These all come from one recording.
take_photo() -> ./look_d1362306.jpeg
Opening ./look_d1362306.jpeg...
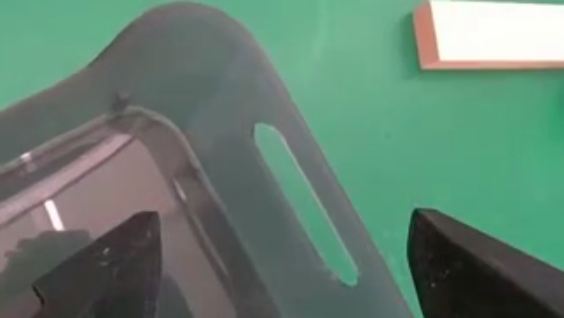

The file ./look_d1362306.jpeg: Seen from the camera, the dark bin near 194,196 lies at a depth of 0.224 meters.
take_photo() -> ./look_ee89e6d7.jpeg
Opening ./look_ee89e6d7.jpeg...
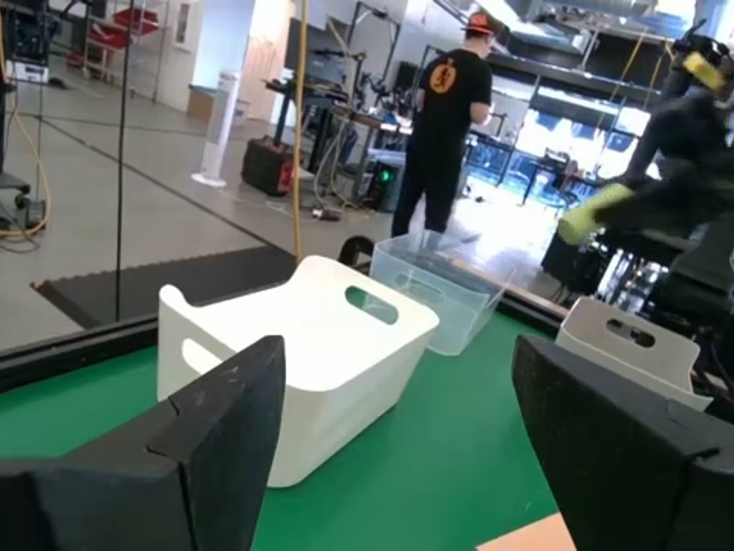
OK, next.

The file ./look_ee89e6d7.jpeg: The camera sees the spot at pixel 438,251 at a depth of 0.713 meters.
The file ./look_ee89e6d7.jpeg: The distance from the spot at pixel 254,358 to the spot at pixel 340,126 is 3.961 meters.
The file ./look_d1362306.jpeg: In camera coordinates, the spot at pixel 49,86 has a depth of 0.208 meters.
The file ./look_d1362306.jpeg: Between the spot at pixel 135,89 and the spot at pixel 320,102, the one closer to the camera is the spot at pixel 135,89.
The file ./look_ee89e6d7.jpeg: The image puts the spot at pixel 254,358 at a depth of 0.092 meters.
